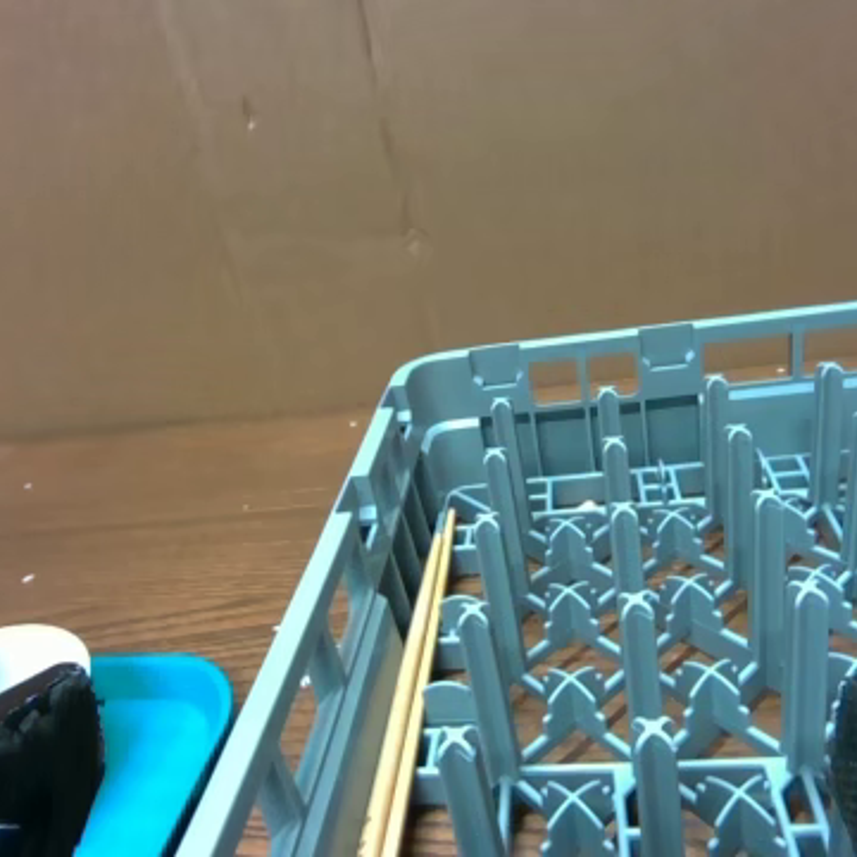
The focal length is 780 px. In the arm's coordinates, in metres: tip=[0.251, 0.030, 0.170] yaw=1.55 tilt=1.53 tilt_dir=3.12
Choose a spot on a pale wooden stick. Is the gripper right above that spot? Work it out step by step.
Pale wooden stick: pixel (436, 570)
Going straight down, the gripper lands: below the image
Error right in the image: about -0.041 m
Error up in the image: about 0.237 m
Image right, in the arm's axes = (cos(yaw), sin(yaw)) = (cos(1.55), sin(1.55)) = (0.021, 1.000)
Image up, in the arm's axes = (-sin(yaw), cos(yaw)) = (-1.000, 0.021)
Move = error right * image right + error up * image up = -0.041 * (0.021, 1.000) + 0.237 * (-1.000, 0.021) = (-0.238, -0.036) m
Goal = tip + move = (0.251, 0.030) + (-0.238, -0.036) = (0.013, -0.006) m
Distance to move = sqrt((-0.238)^2 + (-0.036)^2) = 0.241 m
Lined up (within 0.02 m)? 0.241 >= 0.02, so no
